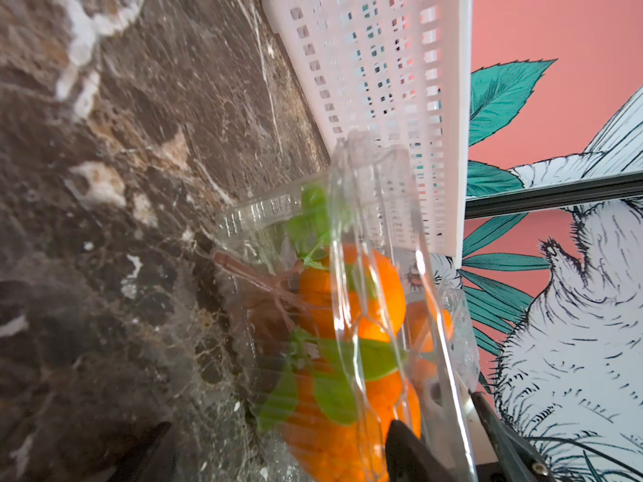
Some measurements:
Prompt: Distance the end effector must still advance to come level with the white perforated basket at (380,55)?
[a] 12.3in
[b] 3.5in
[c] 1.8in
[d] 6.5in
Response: [d] 6.5in

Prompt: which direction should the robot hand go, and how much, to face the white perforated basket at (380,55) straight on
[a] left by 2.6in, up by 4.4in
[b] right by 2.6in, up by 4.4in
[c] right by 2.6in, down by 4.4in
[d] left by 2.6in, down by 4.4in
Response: [b] right by 2.6in, up by 4.4in

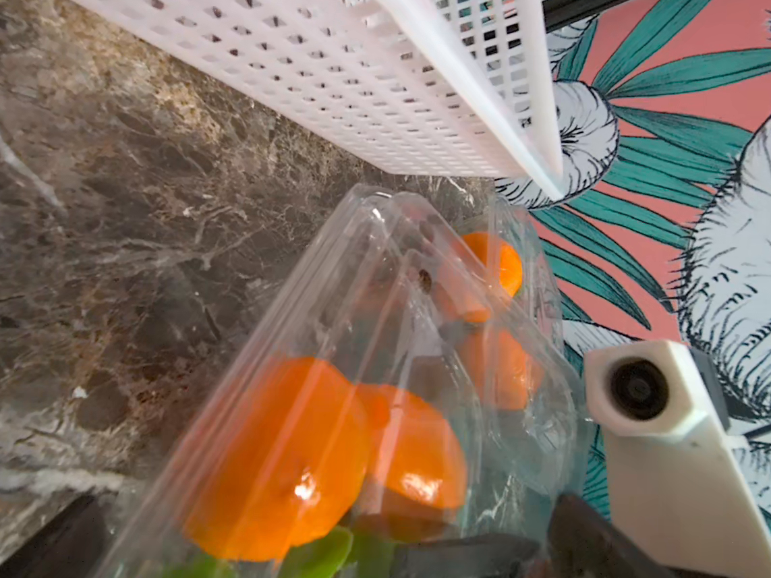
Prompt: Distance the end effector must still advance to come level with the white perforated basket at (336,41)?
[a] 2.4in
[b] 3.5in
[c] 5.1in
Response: [b] 3.5in

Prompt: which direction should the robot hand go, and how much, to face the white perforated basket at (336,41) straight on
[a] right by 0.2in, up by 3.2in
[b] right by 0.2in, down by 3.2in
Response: [a] right by 0.2in, up by 3.2in

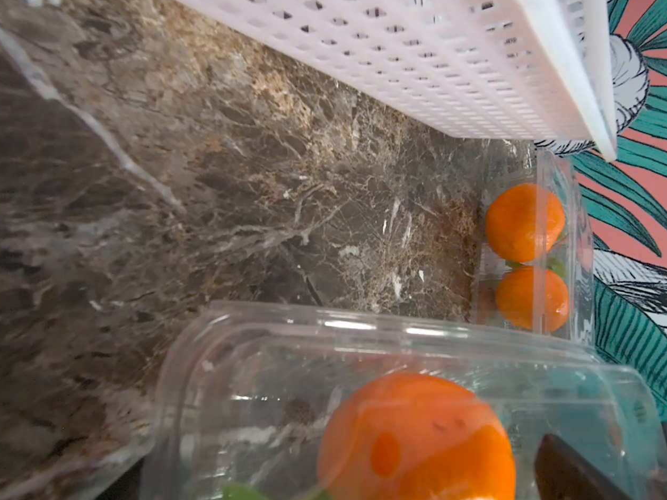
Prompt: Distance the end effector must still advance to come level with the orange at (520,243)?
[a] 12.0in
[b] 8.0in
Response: [b] 8.0in

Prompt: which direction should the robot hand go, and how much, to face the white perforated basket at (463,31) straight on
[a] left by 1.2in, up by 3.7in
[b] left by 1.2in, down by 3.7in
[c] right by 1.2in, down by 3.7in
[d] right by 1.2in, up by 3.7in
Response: [d] right by 1.2in, up by 3.7in

